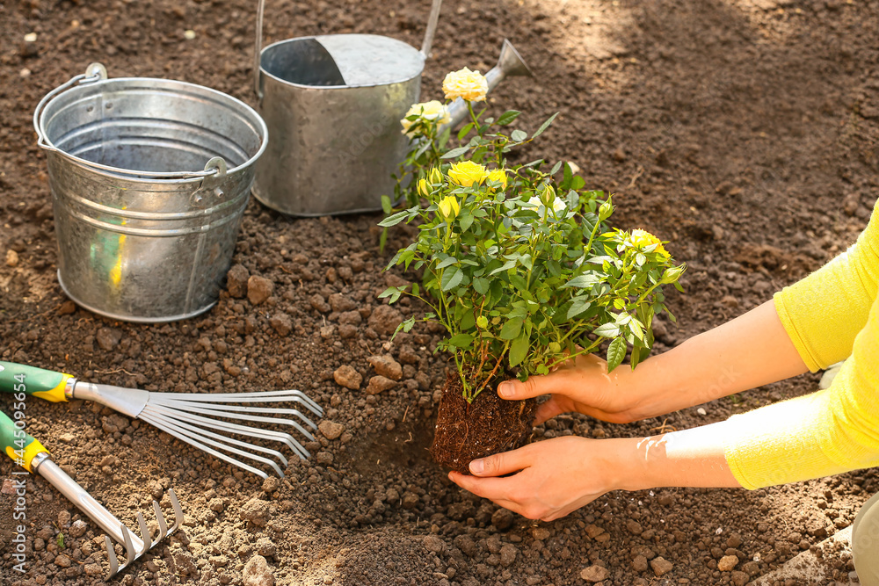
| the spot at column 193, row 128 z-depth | 1.41 metres |
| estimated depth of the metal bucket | 1.22 metres |
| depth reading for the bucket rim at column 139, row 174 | 1.17 metres |
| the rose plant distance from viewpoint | 1.05 metres |
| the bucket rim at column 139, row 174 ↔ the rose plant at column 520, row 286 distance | 0.43 metres |
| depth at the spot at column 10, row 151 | 1.54 metres |
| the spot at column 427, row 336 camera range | 1.35 metres |
